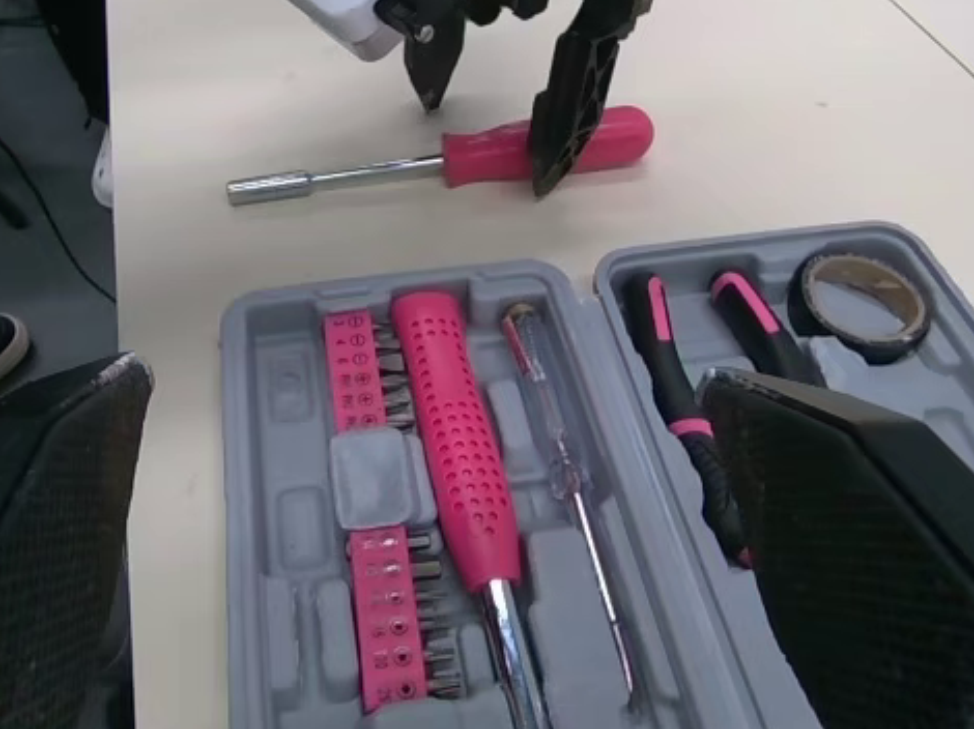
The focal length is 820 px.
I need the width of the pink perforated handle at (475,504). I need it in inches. It's about 0.8 in across.
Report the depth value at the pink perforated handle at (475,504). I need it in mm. I'd estimate 227 mm.
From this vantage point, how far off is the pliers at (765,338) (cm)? Approximately 26.0 cm.
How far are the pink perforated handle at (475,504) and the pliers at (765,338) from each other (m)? Somewhere around 0.112 m.
